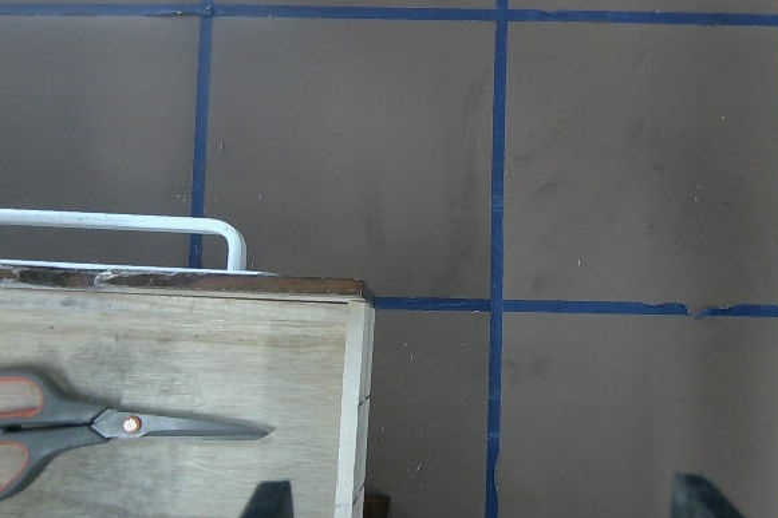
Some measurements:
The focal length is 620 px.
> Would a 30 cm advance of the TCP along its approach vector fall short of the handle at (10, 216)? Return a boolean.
False
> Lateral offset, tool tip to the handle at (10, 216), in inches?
10.0 in left
